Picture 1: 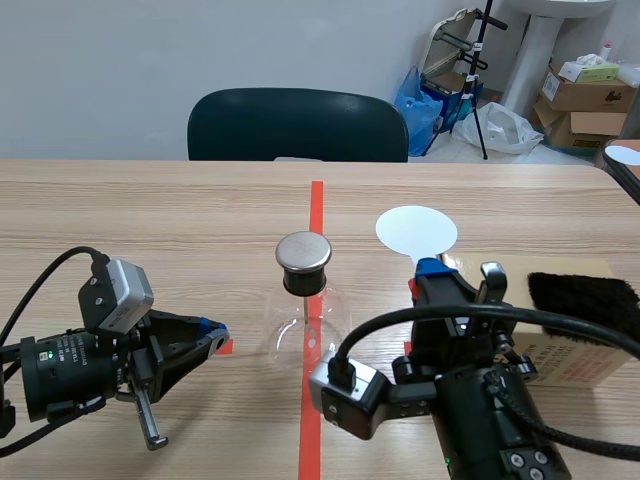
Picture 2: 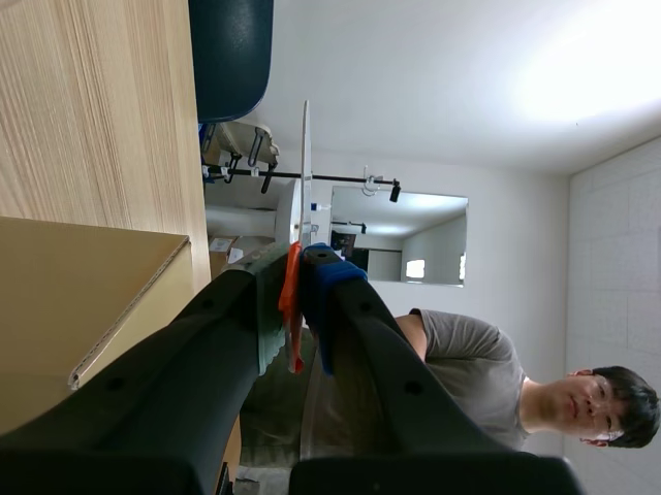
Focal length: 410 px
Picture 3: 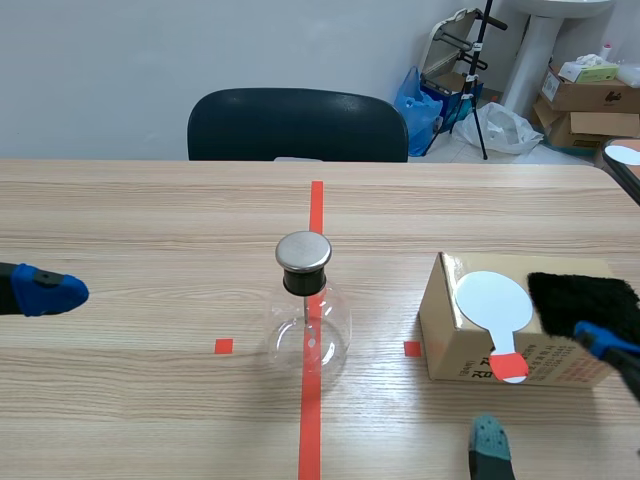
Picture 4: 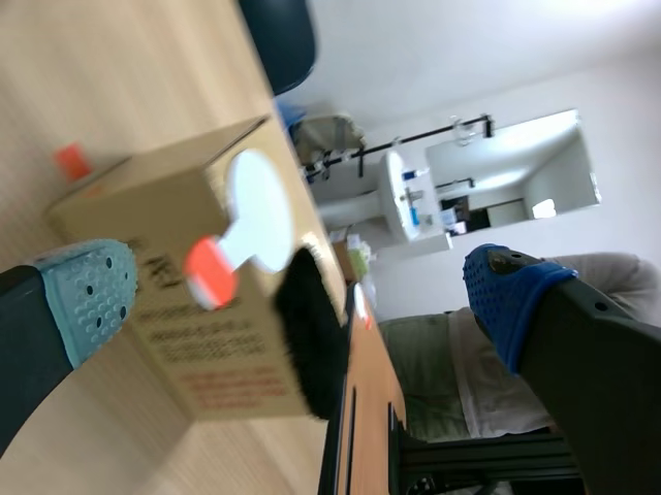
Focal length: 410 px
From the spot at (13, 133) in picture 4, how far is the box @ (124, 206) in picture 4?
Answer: 0.08 meters
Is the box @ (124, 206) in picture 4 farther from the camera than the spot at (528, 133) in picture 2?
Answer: no
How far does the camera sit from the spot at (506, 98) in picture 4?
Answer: 2.36 meters
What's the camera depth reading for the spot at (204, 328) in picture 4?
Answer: 0.24 meters
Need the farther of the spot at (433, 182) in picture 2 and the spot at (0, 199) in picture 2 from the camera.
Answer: the spot at (433, 182) in picture 2
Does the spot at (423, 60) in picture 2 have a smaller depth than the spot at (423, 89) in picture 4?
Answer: yes
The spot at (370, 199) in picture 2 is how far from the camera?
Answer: 2.67 meters
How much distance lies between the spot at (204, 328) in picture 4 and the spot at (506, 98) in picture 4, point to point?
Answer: 2.55 meters
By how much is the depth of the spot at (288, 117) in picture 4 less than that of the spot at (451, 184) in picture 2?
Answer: 0.52 meters
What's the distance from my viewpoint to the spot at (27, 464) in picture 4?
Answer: 0.19 meters
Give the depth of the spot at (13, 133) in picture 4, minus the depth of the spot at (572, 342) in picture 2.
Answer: -2.16 meters
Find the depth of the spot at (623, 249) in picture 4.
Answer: 2.19 meters
